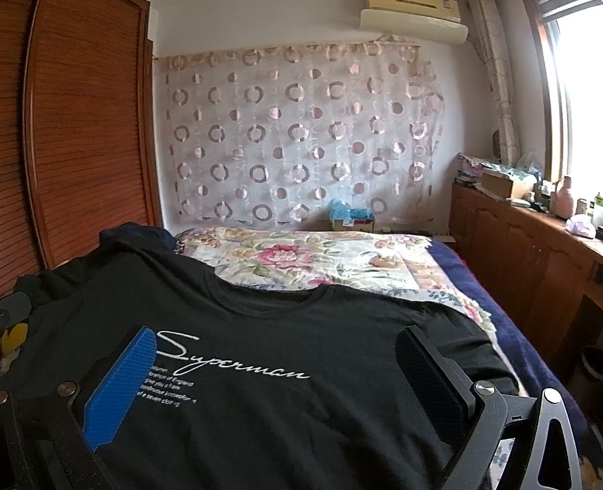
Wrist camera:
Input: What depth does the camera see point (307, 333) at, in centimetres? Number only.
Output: 35.7
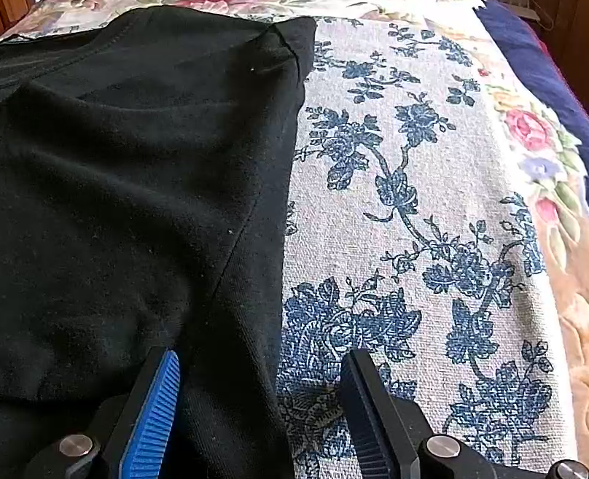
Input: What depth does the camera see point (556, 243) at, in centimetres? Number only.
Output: 55.0
